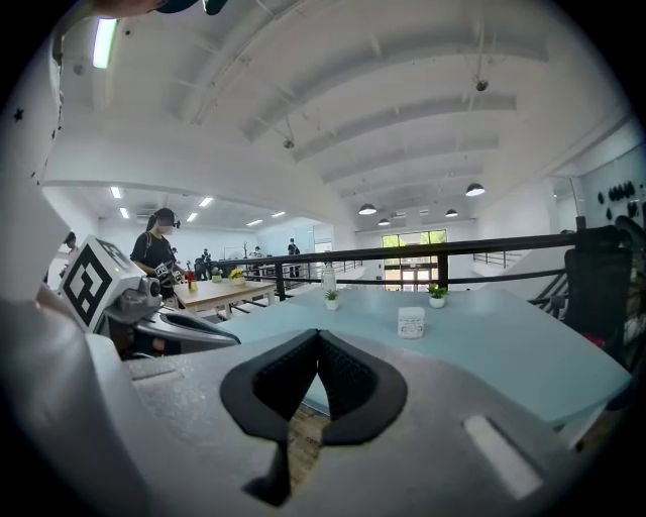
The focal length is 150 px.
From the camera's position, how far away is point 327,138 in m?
3.27

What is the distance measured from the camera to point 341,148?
3.66 meters

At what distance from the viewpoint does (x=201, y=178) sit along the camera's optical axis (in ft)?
7.36

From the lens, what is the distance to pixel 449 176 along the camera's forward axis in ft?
12.44

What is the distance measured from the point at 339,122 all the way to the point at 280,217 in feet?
13.80

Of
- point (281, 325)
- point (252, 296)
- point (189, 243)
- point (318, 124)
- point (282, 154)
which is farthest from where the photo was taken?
point (189, 243)

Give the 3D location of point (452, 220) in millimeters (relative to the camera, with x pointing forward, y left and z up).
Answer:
(4897, -5303, 1370)

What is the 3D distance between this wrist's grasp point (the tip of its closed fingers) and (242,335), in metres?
0.49

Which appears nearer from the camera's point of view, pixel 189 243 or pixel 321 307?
pixel 321 307

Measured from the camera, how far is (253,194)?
3.23m

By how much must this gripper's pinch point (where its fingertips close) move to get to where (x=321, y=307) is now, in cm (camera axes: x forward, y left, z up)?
(61.5, -1.5, -20.3)

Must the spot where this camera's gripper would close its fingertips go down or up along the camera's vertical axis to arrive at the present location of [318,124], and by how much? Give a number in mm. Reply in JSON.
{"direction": "up", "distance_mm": 2744}

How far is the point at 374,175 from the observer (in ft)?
15.27

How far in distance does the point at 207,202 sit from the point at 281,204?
7.999 feet

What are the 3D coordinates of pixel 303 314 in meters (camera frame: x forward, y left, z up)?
(0.648, 0.073, -0.264)

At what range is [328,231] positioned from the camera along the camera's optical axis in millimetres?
5637

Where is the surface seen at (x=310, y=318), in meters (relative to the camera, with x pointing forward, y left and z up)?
(0.599, 0.039, -0.262)

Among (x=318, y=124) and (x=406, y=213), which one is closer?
(x=318, y=124)

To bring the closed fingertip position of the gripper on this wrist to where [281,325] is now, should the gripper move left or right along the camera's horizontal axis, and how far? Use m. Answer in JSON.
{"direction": "left", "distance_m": 0.141}

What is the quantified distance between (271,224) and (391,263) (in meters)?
5.74

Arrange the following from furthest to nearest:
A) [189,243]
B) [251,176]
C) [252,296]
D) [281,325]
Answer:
[189,243] → [251,176] → [252,296] → [281,325]

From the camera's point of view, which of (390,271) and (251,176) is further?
(390,271)

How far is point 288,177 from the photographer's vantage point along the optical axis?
3977mm

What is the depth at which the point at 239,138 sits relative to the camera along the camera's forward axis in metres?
2.59

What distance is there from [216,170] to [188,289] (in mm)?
2463

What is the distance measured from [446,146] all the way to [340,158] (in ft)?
10.11

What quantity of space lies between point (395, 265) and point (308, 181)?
17.393 feet
